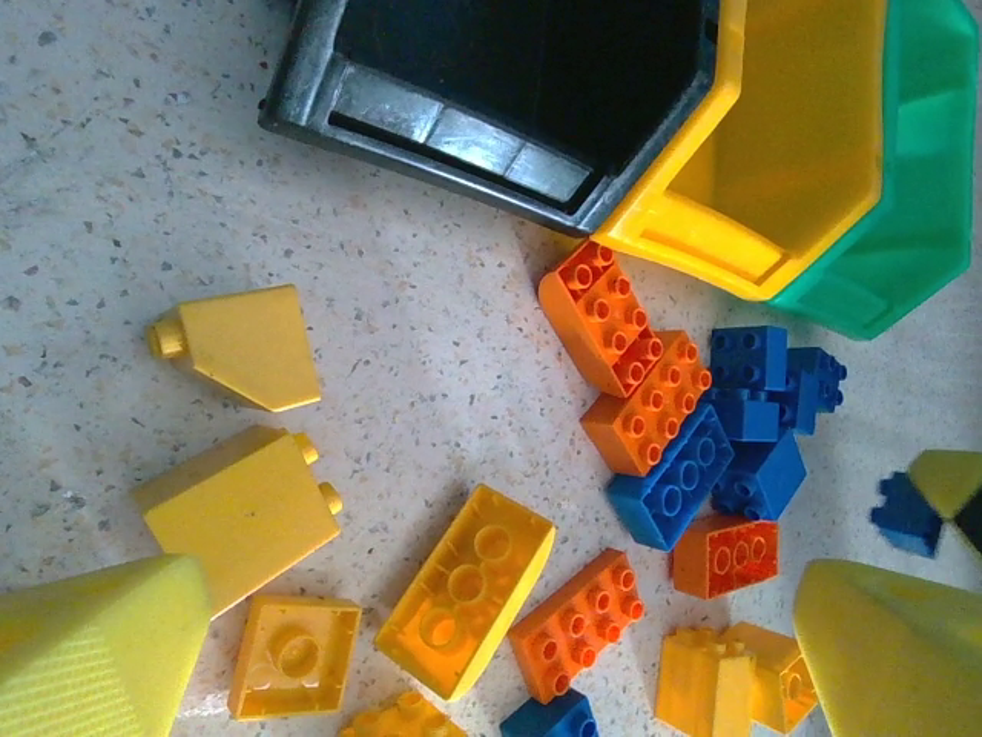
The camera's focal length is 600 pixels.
Q: Can you tell me the distance from the gripper's fingers to the yellow lego @ (445, 630), in inches? Roughly is fine.
A: The yellow lego @ (445, 630) is 4 inches away.
Q: Can you tell me the distance from the gripper's fingers to the black container @ (530, 106), in inches? Roughly is fine.
A: The black container @ (530, 106) is 8 inches away.
